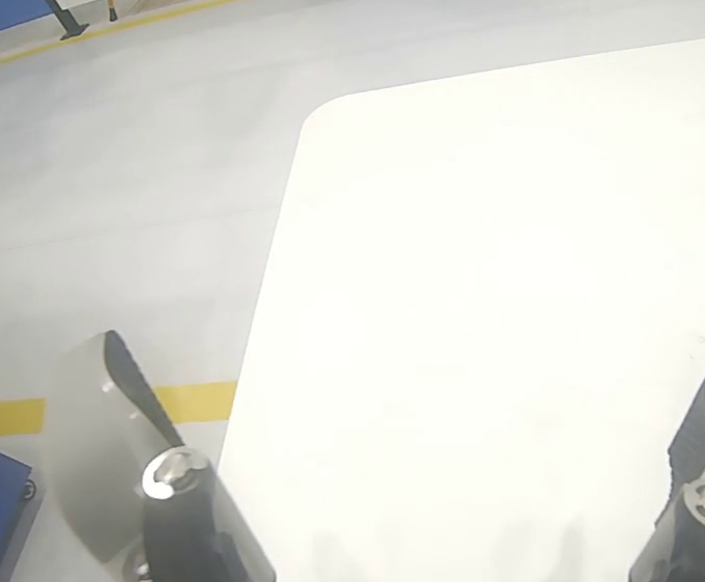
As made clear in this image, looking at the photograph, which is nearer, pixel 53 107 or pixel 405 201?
pixel 405 201

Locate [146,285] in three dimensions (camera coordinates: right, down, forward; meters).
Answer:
(-0.580, -0.011, 1.537)

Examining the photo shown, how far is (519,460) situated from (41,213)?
2.131 metres

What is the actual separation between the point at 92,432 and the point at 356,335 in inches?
10.17

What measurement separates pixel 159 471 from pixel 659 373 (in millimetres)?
271

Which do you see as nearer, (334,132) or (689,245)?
(689,245)

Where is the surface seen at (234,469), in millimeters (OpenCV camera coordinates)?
(-71, 108, 307)

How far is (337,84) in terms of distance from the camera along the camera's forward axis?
199.7cm

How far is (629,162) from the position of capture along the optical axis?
0.377 m

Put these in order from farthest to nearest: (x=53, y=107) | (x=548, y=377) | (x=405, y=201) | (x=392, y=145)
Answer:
1. (x=53, y=107)
2. (x=392, y=145)
3. (x=405, y=201)
4. (x=548, y=377)

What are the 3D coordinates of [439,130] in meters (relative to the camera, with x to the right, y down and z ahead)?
(0.081, -0.151, 0.477)

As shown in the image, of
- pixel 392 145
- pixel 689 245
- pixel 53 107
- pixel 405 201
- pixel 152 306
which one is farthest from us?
pixel 53 107

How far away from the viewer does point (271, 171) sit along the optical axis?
1732 millimetres

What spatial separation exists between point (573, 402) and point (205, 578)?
241mm

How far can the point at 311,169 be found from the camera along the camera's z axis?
49.2cm

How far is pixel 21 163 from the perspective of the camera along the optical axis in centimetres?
230.5

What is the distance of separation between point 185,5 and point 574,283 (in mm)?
3338

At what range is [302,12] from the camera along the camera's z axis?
8.373 ft

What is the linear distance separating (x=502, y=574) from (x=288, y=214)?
0.334 metres

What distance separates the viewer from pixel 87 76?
275.2 centimetres

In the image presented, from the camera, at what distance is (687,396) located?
24.5 cm

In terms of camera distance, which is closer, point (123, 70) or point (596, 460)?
point (596, 460)

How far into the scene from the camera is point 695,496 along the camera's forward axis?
0.070 m
